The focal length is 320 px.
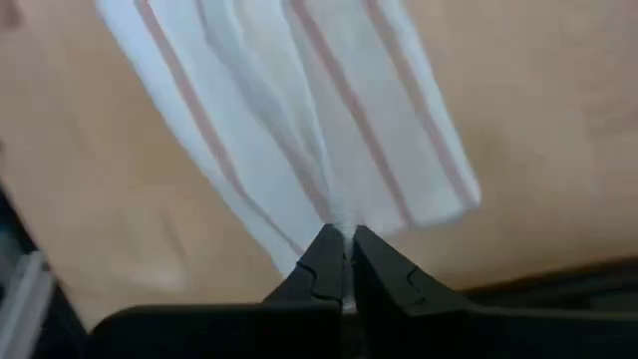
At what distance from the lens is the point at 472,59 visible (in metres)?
0.160

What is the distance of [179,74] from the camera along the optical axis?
0.193 meters

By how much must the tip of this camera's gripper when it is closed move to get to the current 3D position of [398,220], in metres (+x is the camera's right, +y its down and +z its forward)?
(0.036, 0.005, 0.080)

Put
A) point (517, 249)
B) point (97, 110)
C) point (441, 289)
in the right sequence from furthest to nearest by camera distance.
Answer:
1. point (97, 110)
2. point (517, 249)
3. point (441, 289)

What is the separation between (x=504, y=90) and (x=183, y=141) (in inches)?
7.30

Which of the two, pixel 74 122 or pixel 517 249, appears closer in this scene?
pixel 517 249

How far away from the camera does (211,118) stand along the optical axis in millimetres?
196

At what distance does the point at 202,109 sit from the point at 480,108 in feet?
0.515

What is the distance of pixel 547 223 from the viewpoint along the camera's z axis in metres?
0.173

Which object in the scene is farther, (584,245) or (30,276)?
(30,276)

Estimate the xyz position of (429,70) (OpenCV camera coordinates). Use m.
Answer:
(0.056, -0.057, 0.165)

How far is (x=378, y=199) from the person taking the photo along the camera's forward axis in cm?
18.8

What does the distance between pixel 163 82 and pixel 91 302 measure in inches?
7.62

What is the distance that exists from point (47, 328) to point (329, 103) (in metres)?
0.307

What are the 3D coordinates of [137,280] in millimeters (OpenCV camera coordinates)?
(-139, 75, 244)

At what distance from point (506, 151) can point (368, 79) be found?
0.268 feet

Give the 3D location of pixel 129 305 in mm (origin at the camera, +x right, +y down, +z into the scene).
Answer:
(-150, 98, 252)

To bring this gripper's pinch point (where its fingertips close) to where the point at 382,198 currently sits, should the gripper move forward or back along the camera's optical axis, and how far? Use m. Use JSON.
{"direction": "forward", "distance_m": 0.078}

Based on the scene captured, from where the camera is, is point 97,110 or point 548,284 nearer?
point 548,284

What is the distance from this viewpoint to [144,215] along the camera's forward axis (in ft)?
0.743

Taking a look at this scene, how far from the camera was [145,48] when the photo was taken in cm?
19.3

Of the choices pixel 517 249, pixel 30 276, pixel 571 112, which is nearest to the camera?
pixel 571 112

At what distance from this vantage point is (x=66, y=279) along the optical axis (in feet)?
0.848

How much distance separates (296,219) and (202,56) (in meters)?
0.112

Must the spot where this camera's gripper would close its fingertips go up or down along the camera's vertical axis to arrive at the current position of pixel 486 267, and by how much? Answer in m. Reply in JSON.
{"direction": "down", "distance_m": 0.032}

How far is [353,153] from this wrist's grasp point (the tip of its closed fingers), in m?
0.083

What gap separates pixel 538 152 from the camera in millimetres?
165
